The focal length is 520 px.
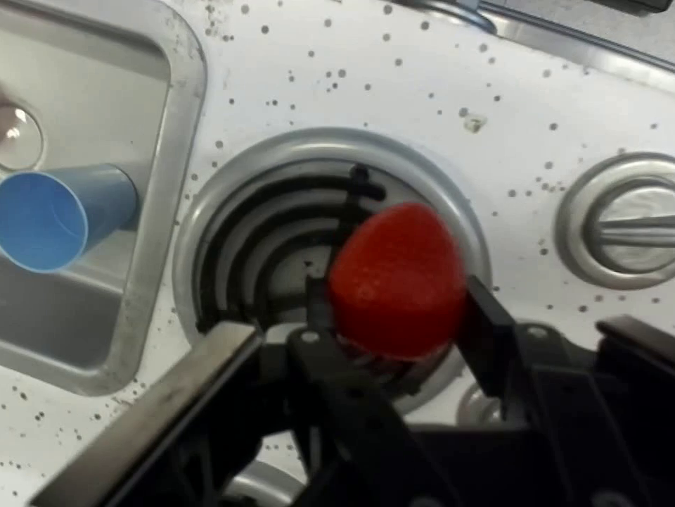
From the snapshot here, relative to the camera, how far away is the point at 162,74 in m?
0.255

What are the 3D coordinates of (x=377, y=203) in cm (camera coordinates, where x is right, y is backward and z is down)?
(1.6, -21.6, -2.1)

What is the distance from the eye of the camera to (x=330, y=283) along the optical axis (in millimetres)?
159

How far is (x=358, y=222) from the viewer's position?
21.9cm

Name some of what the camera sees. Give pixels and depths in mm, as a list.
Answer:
- stove plate [319, 144]: 211 mm
- knob [636, 221]: 204 mm
- sink [182, 70]: 204 mm

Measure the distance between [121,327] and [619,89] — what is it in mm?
230

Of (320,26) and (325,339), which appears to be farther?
(320,26)

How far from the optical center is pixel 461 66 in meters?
0.204

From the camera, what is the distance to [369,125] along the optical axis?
8.38 inches

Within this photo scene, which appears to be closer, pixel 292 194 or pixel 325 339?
pixel 325 339

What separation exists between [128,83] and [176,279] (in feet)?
0.356

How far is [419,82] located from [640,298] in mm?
128

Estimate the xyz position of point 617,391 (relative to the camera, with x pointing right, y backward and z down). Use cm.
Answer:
(6.2, -11.8, 3.1)

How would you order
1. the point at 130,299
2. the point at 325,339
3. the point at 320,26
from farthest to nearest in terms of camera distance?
1. the point at 130,299
2. the point at 320,26
3. the point at 325,339

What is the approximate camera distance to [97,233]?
24.5 centimetres

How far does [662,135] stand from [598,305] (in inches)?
2.82

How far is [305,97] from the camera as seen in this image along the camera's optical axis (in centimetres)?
21.1

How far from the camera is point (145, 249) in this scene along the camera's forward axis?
22.7cm
